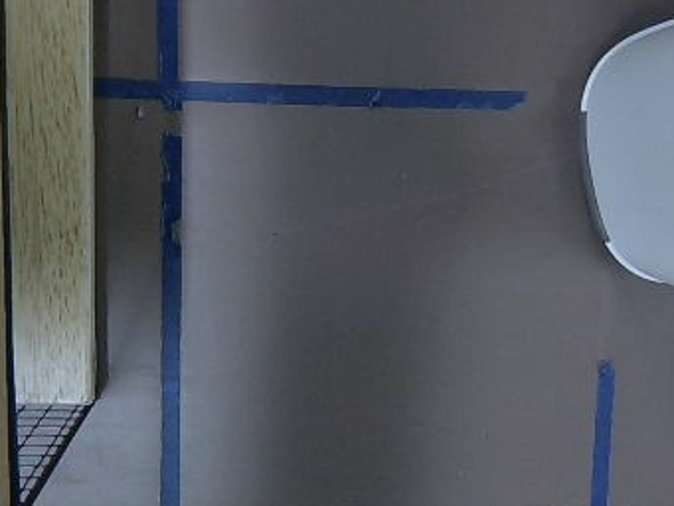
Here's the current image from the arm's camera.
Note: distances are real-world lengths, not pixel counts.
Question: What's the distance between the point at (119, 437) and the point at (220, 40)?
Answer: 0.213 m

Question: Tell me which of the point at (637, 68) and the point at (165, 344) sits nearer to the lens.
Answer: The point at (637, 68)

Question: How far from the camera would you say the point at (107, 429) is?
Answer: 0.487 m

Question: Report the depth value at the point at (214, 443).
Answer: 0.492 m

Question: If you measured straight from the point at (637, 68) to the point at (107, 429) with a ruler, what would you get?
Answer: 0.320 m

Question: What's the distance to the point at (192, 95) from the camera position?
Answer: 0.465 m

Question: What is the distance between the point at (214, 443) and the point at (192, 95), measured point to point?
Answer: 0.183 m

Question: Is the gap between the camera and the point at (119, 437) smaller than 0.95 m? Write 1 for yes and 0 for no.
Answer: 1

